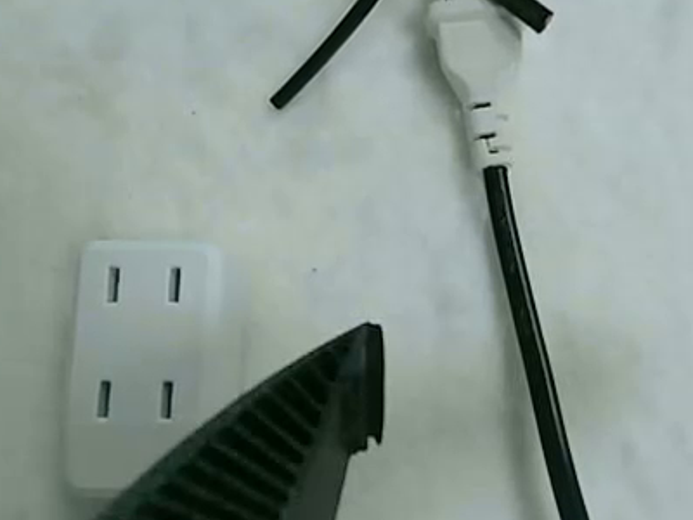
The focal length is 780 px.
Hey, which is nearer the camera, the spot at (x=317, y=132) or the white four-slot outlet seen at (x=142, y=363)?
the white four-slot outlet seen at (x=142, y=363)
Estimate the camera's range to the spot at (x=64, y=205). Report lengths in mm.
186 mm
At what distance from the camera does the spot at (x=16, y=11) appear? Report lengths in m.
0.199 m
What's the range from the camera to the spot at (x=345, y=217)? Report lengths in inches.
7.0 in
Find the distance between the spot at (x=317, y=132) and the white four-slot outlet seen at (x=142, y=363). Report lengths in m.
0.065 m
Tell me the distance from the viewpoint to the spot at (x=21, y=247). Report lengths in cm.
18.5 cm
